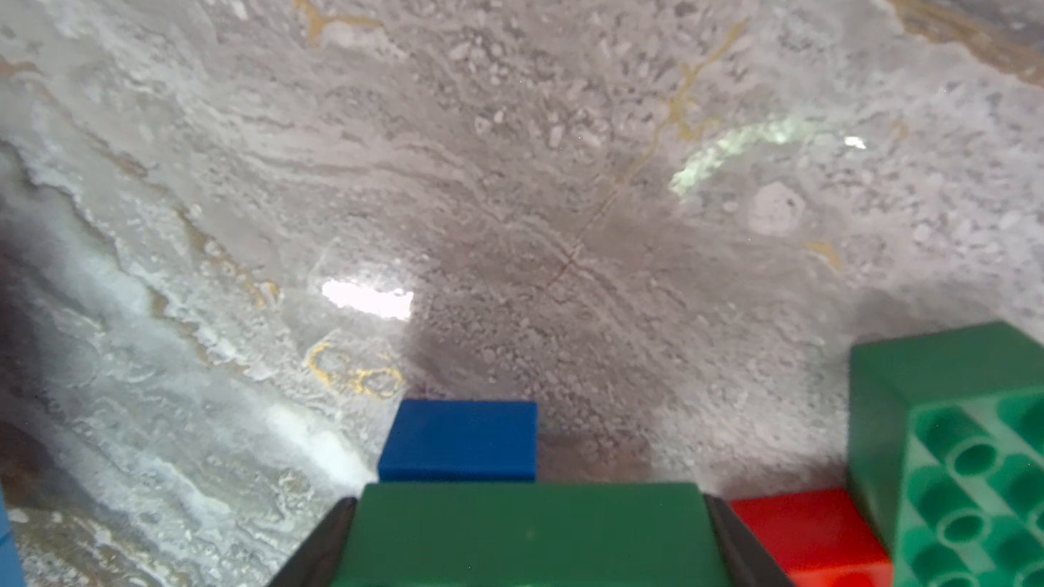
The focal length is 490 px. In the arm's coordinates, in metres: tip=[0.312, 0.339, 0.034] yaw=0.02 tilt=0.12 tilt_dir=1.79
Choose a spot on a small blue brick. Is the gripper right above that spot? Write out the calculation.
Small blue brick: at (454, 440)
Spot straight below the gripper: (528, 527)
Gap right in the picture ≈ -0.016 m
Gap up in the picture ≈ 0.010 m
Picture right, in the arm's axes = (cos(yaw), sin(yaw)) = (cos(0.02), sin(0.02)) = (1.000, 0.020)
Picture up, in the arm's axes = (-sin(yaw), cos(yaw)) = (-0.020, 1.000)
Move = gap right × picture right + gap up × picture up = -0.016 × (1.000, 0.020) + 0.010 × (-0.020, 1.000) = (-0.016, 0.010) m
New position = tip + move = (0.312, 0.339) + (-0.016, 0.010) = (0.296, 0.349) m
Distance to move = √((-0.016)² + 0.010²) = 0.019 m
Lined up (within 0.02 m)? 0.019 < 0.02, so yes
